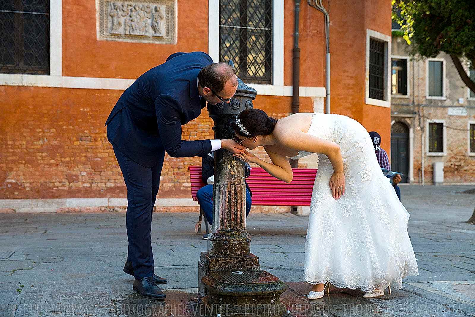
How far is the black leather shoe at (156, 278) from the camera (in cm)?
402.3
